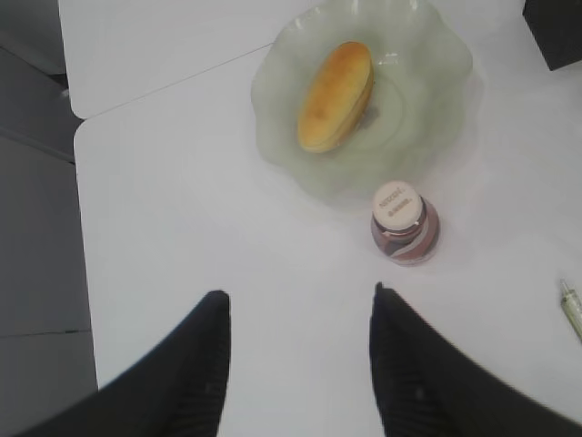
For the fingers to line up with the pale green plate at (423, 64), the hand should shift 0.130 metres right.
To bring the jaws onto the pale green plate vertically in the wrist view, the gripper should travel 0.040 metres up.
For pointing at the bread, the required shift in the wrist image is up.
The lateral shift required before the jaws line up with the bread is 0.043 metres right.
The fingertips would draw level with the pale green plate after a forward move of 0.381 metres.
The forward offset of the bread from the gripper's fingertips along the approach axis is 0.345 metres.
